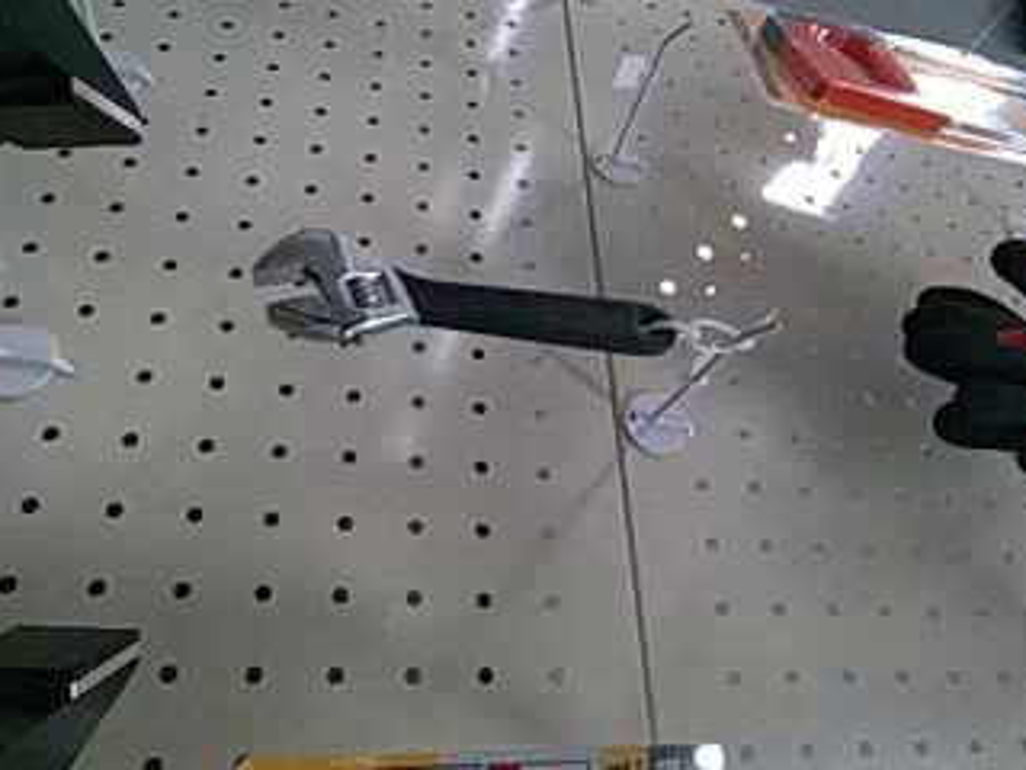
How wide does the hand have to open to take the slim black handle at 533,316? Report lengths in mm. 18 millimetres
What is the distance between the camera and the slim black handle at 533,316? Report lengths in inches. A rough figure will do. 9 inches
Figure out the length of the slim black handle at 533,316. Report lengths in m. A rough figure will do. 0.10 metres
